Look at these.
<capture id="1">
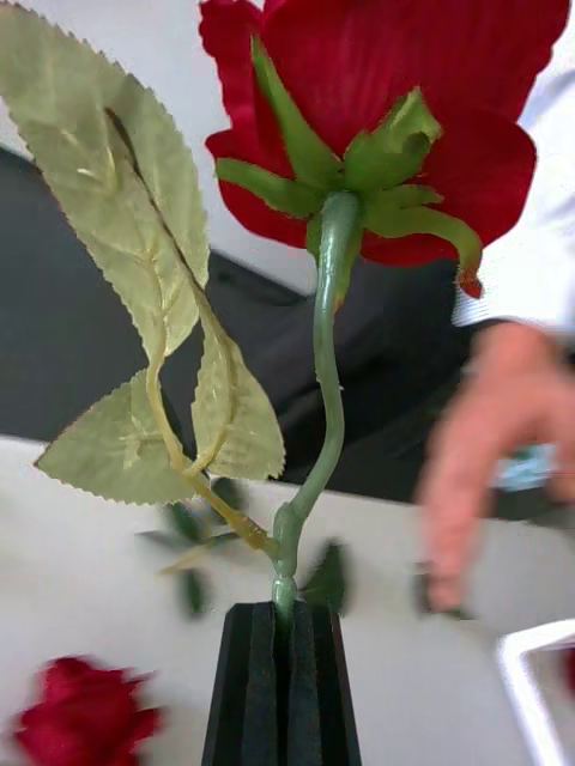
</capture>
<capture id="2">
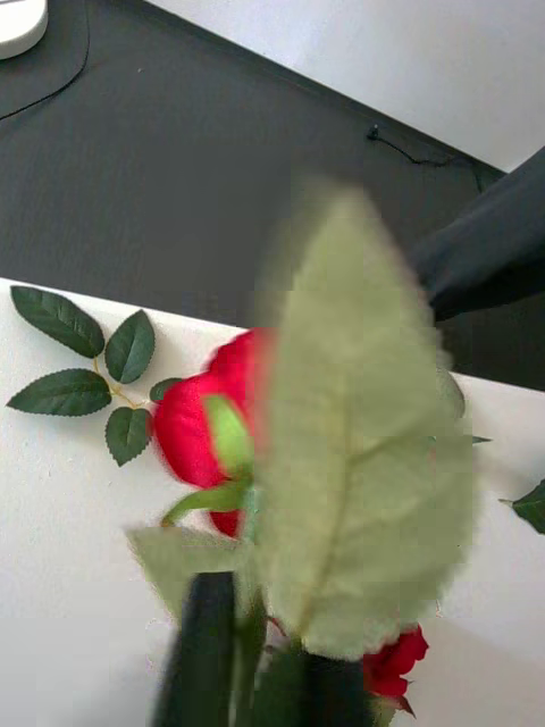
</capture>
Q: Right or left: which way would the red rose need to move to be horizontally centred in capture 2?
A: left
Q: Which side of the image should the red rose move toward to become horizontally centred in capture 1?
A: right
